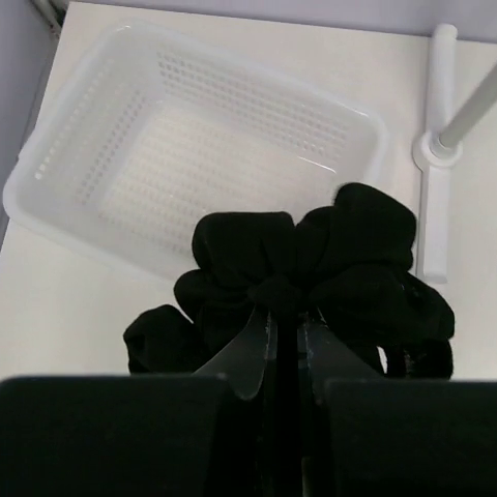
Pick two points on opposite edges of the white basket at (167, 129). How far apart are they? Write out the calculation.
True size ≈ 25.4 cm
Opposite edges: (152, 275), (241, 58)
Apparent size = √((241 − 152)² + (275 − 58)²) = 235 px
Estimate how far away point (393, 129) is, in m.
0.54
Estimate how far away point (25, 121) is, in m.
0.56
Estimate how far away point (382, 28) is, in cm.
56.5
